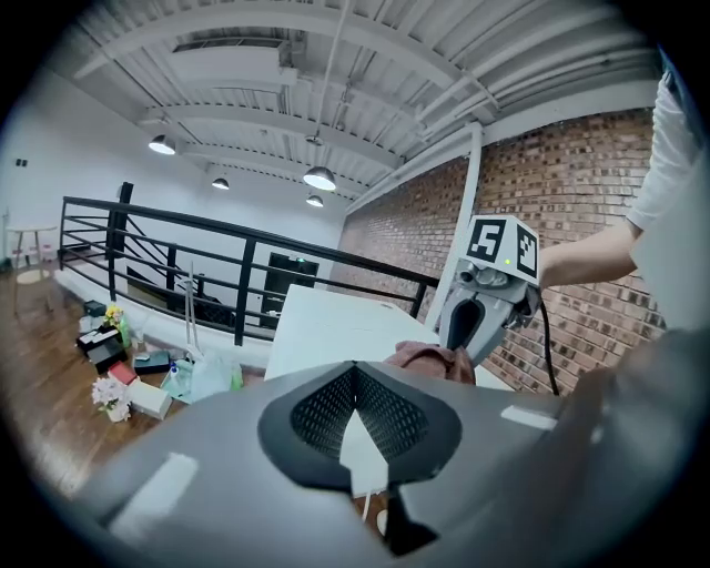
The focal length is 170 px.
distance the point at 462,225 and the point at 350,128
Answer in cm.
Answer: 247.9
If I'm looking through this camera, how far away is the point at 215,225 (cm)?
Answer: 86.6
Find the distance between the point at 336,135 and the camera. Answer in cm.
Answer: 228.5
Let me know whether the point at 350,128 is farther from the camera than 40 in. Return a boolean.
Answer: true
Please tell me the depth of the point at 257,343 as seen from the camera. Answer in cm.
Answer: 117.8
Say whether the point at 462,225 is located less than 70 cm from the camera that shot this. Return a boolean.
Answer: false
